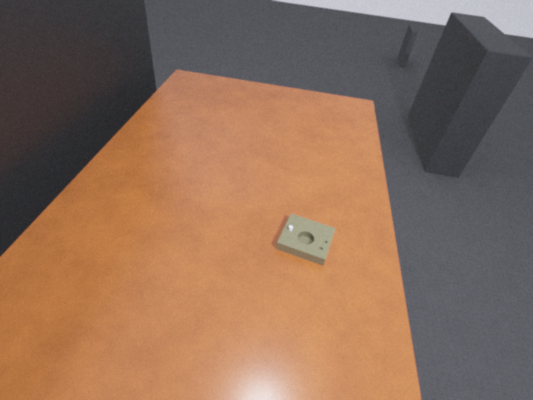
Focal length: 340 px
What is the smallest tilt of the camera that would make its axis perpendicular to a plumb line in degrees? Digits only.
43
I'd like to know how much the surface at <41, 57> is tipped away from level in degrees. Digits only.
90
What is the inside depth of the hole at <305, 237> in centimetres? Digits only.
1.2
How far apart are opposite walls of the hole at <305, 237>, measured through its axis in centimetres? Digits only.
2.7
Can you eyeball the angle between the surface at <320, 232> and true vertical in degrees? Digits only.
90
